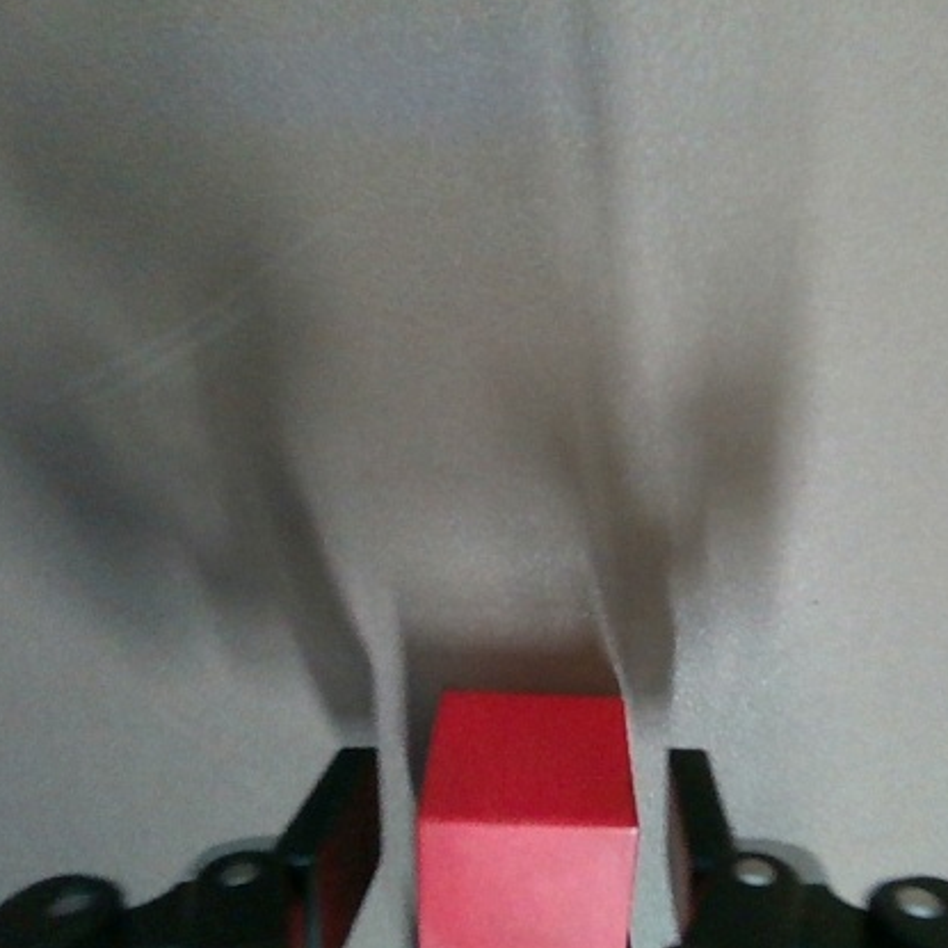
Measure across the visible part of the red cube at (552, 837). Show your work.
Physical size ≈ 3.1 cm
Endpoints: (418, 836), (635, 839)
Apparent size = sqrt((635 - 418)^2 + (839 - 836)^2) = 217 px
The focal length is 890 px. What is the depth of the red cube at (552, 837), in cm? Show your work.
Distance = focal length * physical size / apparent size = 890 * 3.1 / 217 = 12.7 cm
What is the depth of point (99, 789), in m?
0.17
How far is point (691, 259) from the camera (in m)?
0.14
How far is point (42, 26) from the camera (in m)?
0.12
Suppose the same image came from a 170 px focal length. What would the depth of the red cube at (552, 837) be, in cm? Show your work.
Distance = focal length * physical size / apparent size = 170 * 3.1 / 217 = 2.4 cm
